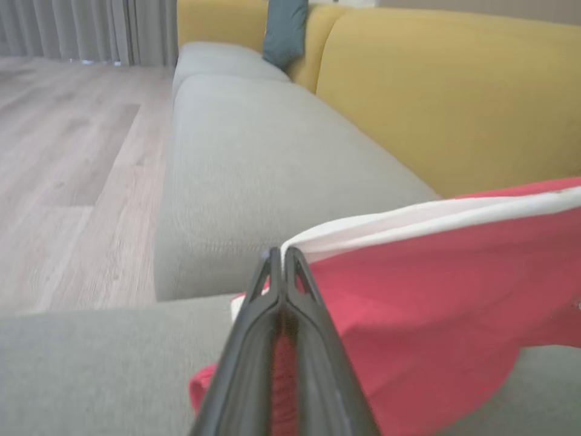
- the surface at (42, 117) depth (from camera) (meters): 1.53
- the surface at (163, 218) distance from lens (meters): 0.48
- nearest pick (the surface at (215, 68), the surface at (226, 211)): surface at (226, 211)
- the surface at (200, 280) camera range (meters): 0.41
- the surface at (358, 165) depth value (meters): 0.64
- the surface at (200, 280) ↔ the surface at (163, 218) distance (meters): 0.14
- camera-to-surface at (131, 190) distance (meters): 1.08
